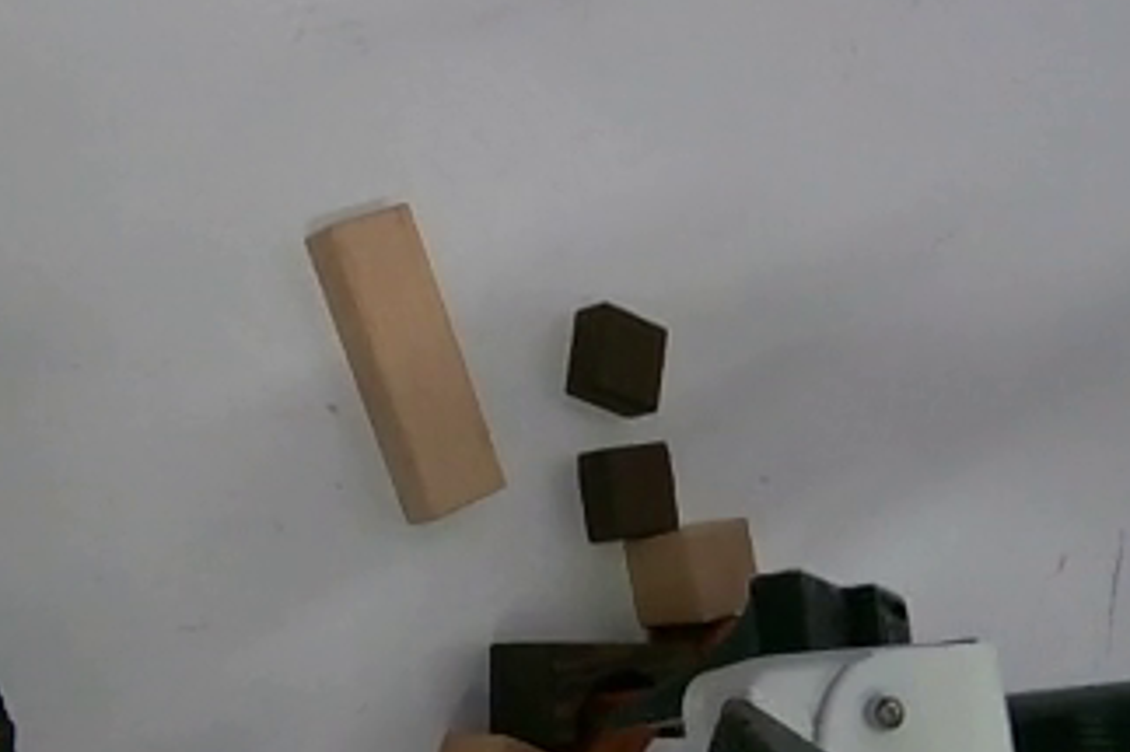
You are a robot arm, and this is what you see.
Query: Which side of the image has the long tan block at (383, 292) in it, right or left?
A: left
B: right
Result: A
Query: If someone looked at this image through the back of the sheet, on which side of the long tan block at (383, 292) would they see the dark brown block at (613, 369), left or right?
A: right
B: left
Result: B
